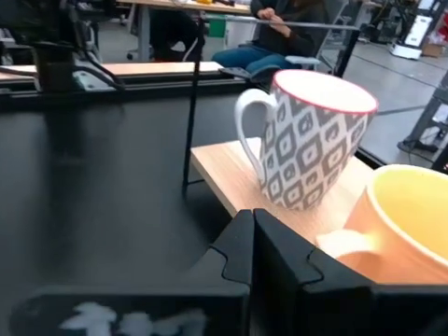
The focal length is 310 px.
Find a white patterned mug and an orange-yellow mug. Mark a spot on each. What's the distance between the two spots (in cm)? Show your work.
White patterned mug: pixel (320, 108), depth ≈ 20.9 cm
Orange-yellow mug: pixel (430, 231), depth ≈ 18.7 cm
Gap in the image plane ≈ 10.1 cm
Depth gap = 20.9 - 18.7 = 2.2 cm
Total distance = √(gap in the image plane² + depth gap²) = √(10.1² + 2.2²) = 10.3 cm
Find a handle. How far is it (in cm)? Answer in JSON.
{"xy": [342, 243], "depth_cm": 14.2}
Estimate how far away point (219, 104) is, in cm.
54.3
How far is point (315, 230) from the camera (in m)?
0.258
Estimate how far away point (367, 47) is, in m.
4.424
